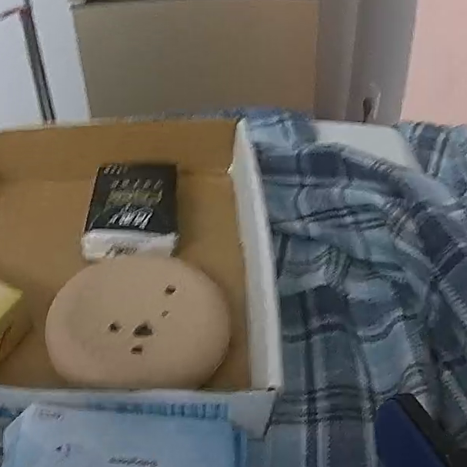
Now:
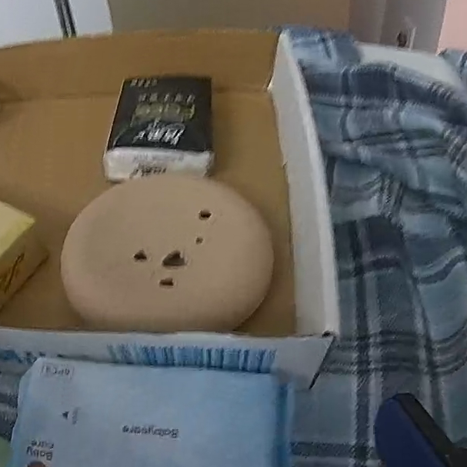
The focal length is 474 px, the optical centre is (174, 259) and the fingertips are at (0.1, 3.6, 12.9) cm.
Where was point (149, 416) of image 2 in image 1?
[132, 450]
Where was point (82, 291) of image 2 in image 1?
[64, 356]
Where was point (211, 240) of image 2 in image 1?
[176, 312]
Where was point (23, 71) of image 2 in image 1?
[7, 156]
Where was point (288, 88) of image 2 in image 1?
[243, 174]
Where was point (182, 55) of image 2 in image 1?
[150, 143]
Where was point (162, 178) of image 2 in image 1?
[133, 258]
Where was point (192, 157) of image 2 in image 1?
[159, 238]
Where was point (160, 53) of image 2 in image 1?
[130, 142]
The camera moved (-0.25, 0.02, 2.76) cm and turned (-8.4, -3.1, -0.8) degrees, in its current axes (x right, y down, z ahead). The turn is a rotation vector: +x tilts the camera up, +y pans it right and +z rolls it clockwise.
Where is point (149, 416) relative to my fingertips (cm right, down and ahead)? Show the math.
Match in image 1: (132, 450)
Lens distortion: too large to triangulate
Estimated depth ≈ 12.0 cm
Right of the camera = (x − centre x) × depth ÷ focal length = (149 − 174) × 12.0 ÷ 474 = -0.6 cm
Down from the camera = (y − centre y) × depth ÷ focal length = (416 − 259) × 12.0 ÷ 474 = 4.0 cm
Offset = (right, down, depth) − fingertips = (-0.6, 4.0, 12.0) − (0.1, 3.6, 12.9) = (-0.7, 0.4, -0.9) cm
Between the fingers? yes
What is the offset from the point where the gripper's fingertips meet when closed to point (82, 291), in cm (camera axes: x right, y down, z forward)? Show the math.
Match in image 1: (64, 356)
Lens distortion: too large to triangulate
Estimated depth ≈ 16.6 cm
Right of the camera = (x − centre x) × depth ÷ focal length = (82 − 174) × 16.6 ÷ 474 = -3.2 cm
Down from the camera = (y − centre y) × depth ÷ focal length = (291 − 259) × 16.6 ÷ 474 = 1.1 cm
Offset = (right, down, depth) − fingertips = (-3.2, 1.1, 16.6) − (0.1, 3.6, 12.9) = (-3.3, -2.5, 3.7) cm
Between the fingers? no
